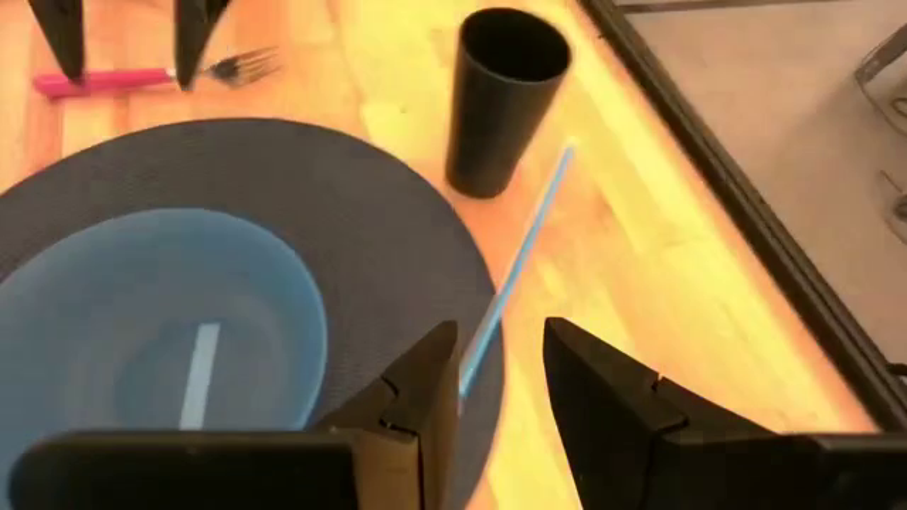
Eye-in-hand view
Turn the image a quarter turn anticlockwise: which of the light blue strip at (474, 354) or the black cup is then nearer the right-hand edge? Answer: The light blue strip
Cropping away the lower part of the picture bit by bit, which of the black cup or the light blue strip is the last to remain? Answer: The black cup
